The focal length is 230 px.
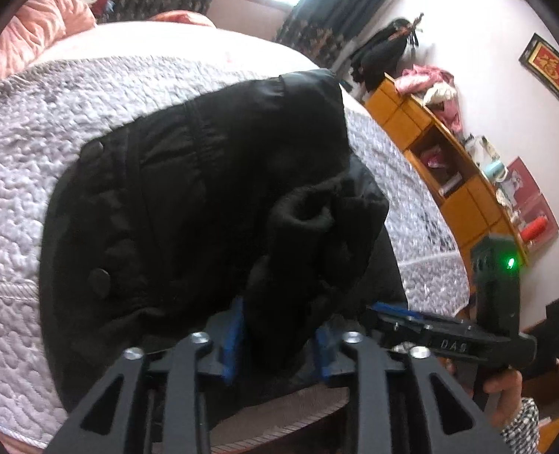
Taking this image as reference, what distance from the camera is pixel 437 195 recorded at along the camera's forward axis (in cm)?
167.1

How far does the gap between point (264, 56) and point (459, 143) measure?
1.712m

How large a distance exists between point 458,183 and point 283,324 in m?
2.218

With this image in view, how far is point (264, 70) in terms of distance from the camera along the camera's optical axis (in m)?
0.637

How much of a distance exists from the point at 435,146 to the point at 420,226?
1.953 meters

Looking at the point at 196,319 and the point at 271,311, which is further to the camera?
the point at 196,319

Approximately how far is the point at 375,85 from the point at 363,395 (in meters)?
3.072

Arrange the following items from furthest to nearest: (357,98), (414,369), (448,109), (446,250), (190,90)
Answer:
(357,98) → (448,109) → (446,250) → (190,90) → (414,369)

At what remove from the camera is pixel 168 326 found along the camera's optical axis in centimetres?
13.8

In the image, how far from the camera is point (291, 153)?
0.124 meters

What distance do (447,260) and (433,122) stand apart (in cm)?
183.1

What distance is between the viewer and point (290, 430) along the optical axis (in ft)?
0.541

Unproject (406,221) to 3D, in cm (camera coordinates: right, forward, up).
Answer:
(28.4, 45.5, 1.6)

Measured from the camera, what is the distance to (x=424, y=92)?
1671mm

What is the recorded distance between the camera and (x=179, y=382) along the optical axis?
0.169ft

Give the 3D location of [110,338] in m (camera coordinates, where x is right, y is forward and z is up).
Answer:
(-0.125, 0.118, -0.080)

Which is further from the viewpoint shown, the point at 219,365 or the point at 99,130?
the point at 99,130

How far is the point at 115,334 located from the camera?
4.76 inches

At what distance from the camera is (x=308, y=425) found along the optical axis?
0.176 meters

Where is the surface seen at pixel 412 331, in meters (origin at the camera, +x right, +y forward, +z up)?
(0.108, 0.146, -0.083)

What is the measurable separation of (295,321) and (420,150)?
2.472 metres

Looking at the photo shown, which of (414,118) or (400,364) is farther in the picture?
(414,118)

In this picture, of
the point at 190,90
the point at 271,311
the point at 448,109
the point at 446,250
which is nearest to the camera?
the point at 271,311
